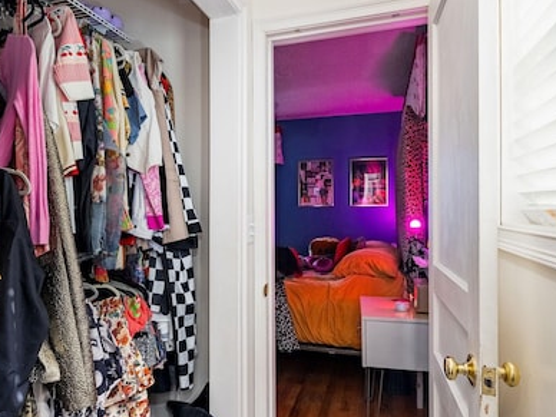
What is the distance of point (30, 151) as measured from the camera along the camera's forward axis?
3.37ft

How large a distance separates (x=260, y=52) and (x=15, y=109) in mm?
1016

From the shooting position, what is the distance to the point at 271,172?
1817 mm

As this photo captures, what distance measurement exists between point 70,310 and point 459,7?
1.29 metres

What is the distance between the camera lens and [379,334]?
2260mm

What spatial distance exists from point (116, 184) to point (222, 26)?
80 cm

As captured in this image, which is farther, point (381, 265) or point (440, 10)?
point (381, 265)

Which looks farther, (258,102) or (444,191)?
(258,102)

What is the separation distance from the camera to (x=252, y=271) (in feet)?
5.57

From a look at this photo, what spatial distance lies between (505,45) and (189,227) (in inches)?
46.1

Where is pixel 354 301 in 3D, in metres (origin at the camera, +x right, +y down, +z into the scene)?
(0.53, 0.66, 2.82)

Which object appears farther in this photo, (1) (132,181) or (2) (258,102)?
(2) (258,102)

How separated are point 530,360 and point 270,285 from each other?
1.08 m

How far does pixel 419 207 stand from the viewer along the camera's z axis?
3.17 metres

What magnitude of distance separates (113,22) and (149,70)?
21 centimetres

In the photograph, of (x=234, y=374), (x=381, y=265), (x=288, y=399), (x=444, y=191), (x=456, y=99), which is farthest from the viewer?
(x=381, y=265)

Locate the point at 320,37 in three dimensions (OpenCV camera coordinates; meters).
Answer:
(0.18, -0.75, 1.75)

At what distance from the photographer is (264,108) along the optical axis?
175cm

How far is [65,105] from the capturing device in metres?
1.14

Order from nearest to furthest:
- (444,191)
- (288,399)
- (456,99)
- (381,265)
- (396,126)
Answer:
(456,99) < (444,191) < (288,399) < (381,265) < (396,126)

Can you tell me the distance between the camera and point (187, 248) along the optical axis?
1.64 metres

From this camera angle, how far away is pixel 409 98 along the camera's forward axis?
3160 mm

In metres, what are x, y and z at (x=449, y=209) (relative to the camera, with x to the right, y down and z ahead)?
(0.51, 0.00, 1.21)
